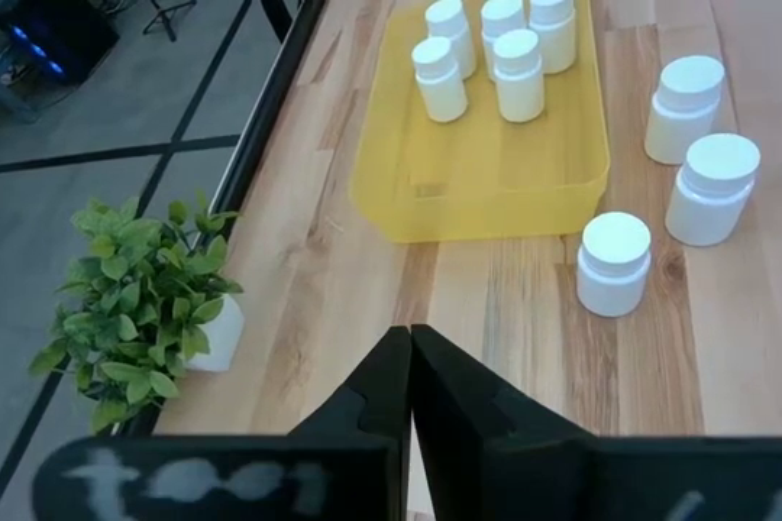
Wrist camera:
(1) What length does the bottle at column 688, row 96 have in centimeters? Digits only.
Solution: 7.6
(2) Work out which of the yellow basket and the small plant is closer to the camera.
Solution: small plant
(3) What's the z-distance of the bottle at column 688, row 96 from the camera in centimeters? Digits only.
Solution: 30.5
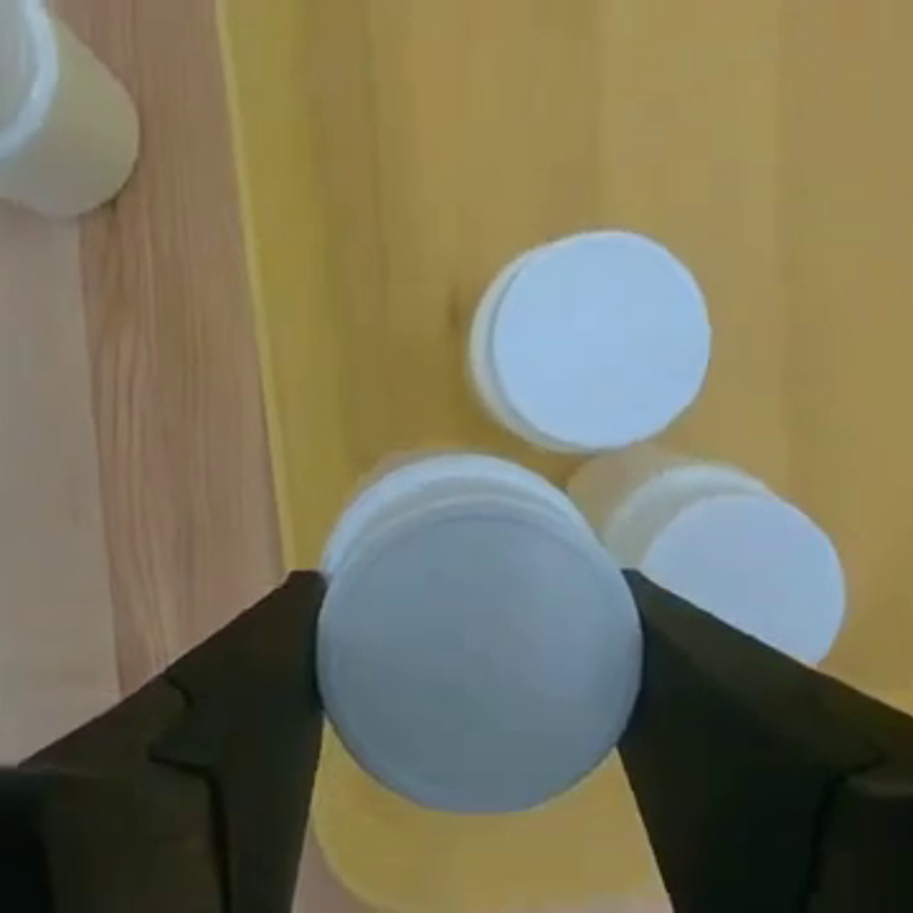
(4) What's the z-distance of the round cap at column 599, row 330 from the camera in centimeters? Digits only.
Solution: 13.4
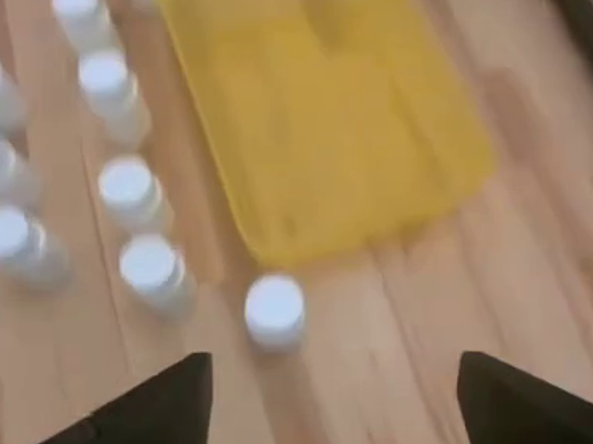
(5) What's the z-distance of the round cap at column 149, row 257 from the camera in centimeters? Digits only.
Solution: 32.8
